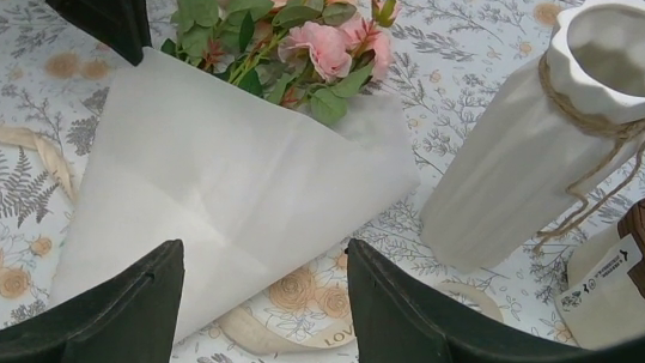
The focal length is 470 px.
If a loop walks image rows from top to bottom, which of the pink rose at (322, 42) or the vase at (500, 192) does it hit last? Answer in JSON.
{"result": "the vase"}
If I'm facing the camera, should I look to my left or right of the pink rose at (322, 42) to find the vase? Answer in JSON.
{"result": "left"}
Which side of the vase, left or right as the camera sees it, would you poke so that it slides closer to the pink rose at (322, 42)? Answer in JSON.
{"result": "right"}
If you swept your eyes up from the bottom edge of the picture, which of the vase or the pink rose at (322, 42) would you come to first? Answer in JSON.
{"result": "the vase"}
